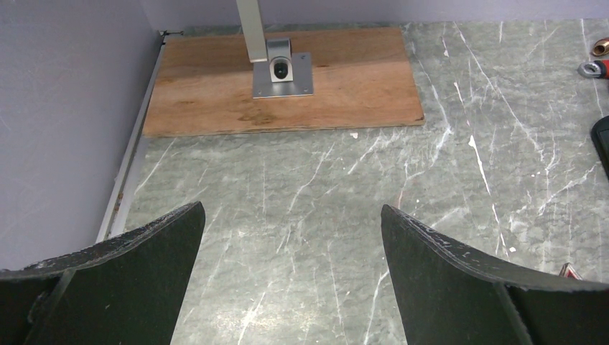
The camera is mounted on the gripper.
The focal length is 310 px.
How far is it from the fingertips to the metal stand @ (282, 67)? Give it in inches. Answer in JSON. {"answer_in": 14.9}
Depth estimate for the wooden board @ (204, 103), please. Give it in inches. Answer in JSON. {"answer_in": 19.9}
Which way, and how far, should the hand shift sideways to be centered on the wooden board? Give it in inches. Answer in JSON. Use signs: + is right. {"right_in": -6.3}
